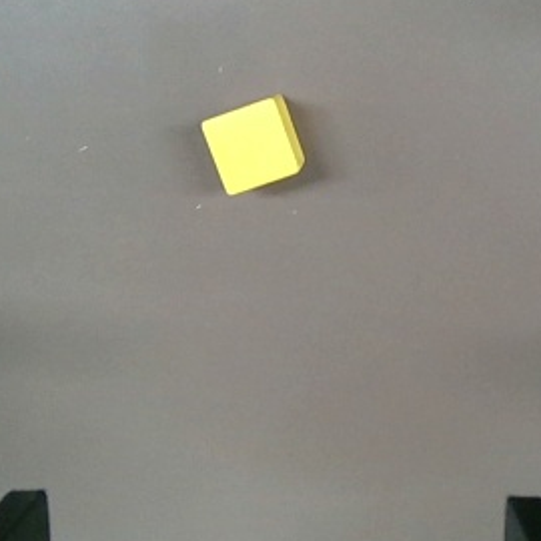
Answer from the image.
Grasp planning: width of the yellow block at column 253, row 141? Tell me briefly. 5.3 centimetres, roughly.
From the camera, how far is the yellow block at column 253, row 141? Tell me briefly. It's about 47.8 centimetres away.
